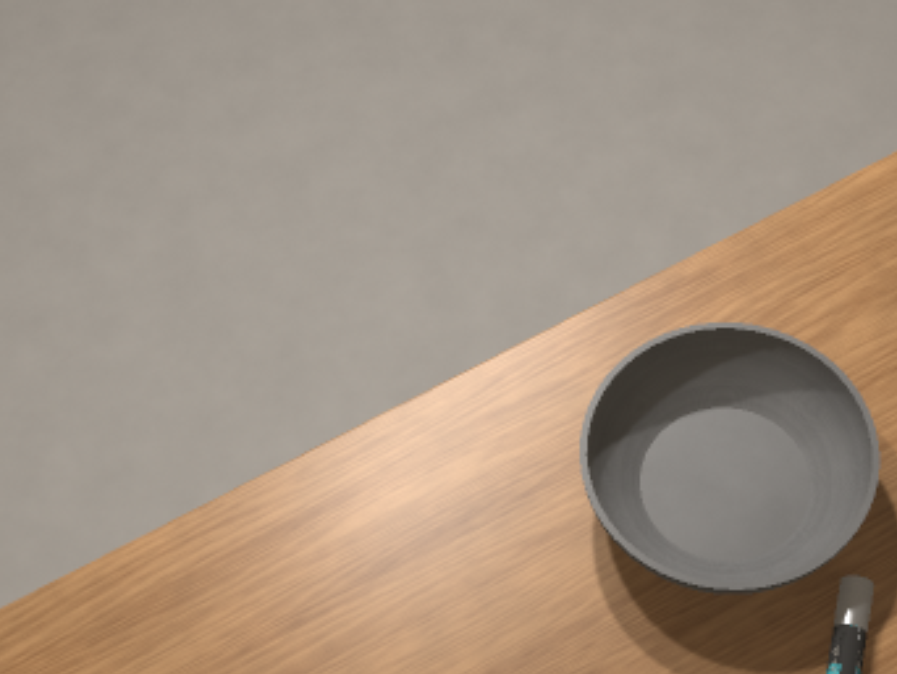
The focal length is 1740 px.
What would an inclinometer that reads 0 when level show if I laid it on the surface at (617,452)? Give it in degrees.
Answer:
43
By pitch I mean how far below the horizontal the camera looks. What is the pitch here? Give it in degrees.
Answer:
59
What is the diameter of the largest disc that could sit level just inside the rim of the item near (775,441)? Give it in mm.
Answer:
180
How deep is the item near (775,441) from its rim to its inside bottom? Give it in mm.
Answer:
47
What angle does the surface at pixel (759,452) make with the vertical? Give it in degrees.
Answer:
90
